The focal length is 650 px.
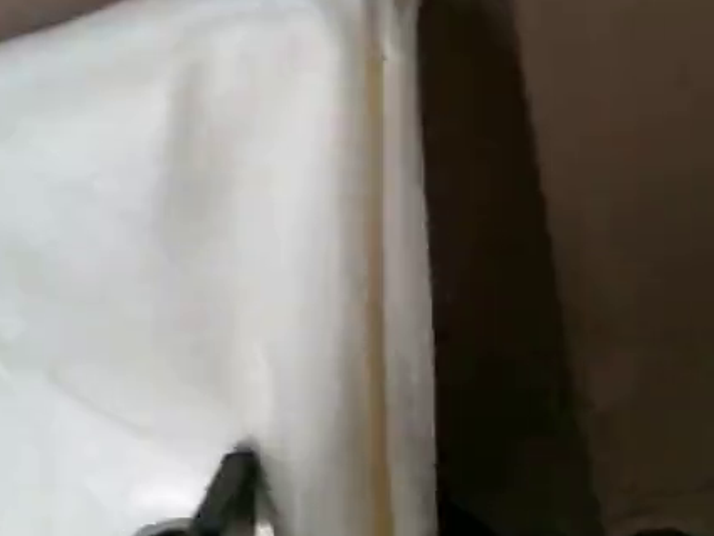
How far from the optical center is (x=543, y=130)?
0.373 feet

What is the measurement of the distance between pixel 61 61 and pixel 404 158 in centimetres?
7.5

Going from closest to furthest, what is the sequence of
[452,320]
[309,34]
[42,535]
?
[309,34] < [452,320] < [42,535]

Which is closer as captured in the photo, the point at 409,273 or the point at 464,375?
the point at 409,273

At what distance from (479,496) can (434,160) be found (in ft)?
0.235

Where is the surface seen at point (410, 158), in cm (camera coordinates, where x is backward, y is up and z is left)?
(-10.9, 1.8, -0.9)

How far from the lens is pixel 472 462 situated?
137 millimetres

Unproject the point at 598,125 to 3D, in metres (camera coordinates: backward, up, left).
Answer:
(-0.110, 0.025, -0.042)

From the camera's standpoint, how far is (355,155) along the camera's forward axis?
0.108 metres

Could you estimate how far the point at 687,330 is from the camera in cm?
11.5

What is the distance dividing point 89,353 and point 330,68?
8.8 cm

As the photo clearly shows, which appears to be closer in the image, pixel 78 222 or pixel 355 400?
pixel 355 400

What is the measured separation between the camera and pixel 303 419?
12.2cm

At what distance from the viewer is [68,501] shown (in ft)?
0.531

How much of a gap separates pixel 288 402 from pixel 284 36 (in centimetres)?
6.7

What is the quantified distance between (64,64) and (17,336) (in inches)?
2.59

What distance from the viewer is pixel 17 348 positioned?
6.14 inches

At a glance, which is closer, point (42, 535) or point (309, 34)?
point (309, 34)

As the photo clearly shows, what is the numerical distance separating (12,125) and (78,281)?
0.118 ft

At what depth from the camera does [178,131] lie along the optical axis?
126mm

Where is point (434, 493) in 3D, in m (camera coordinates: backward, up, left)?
(-0.117, -0.040, -0.014)

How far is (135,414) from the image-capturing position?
0.149m

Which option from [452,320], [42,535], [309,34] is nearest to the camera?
[309,34]
